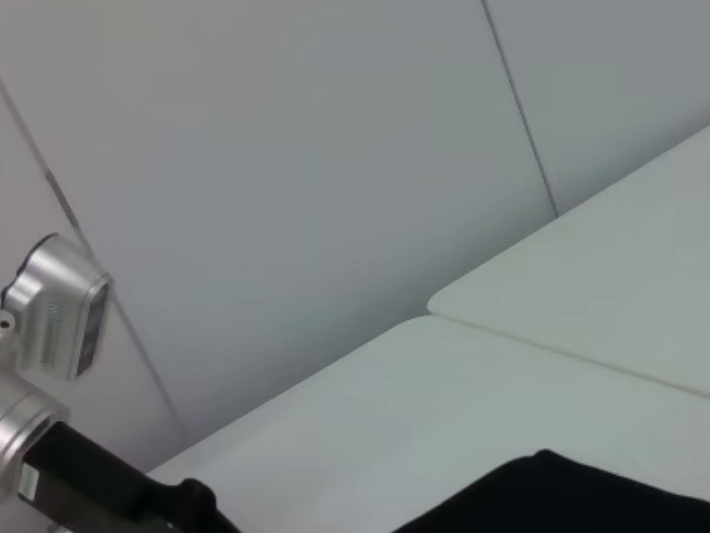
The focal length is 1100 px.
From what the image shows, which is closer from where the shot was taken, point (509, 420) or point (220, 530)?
point (220, 530)

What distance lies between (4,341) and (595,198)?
1.845 feet

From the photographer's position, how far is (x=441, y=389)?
2.495 feet

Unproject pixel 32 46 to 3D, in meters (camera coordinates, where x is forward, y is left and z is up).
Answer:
(0.794, 0.221, 0.151)

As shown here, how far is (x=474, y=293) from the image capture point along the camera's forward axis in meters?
0.89

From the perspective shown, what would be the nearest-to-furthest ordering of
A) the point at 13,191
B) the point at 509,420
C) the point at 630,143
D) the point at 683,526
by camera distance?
the point at 683,526
the point at 509,420
the point at 13,191
the point at 630,143

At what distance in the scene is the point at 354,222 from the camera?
3.034ft

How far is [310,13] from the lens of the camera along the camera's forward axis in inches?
34.25

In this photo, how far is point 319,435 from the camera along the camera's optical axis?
30.41 inches

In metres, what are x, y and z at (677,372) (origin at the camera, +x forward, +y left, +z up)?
(0.652, -0.193, -0.064)

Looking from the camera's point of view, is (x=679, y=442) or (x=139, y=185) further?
(x=139, y=185)

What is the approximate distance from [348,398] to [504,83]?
1.052ft

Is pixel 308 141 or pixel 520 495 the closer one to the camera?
pixel 520 495

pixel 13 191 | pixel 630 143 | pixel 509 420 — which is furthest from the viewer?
pixel 630 143

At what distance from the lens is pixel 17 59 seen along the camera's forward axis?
79.2 centimetres

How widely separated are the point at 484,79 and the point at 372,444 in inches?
14.28

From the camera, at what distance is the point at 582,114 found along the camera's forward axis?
989mm

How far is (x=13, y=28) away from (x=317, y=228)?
0.27 meters

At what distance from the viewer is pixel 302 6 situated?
2.840 feet

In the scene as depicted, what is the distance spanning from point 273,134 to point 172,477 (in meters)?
0.27

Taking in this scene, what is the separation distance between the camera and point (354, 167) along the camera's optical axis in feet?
3.00

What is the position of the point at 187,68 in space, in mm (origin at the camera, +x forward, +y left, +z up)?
(842, 123, 147)

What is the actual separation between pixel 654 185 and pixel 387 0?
280mm
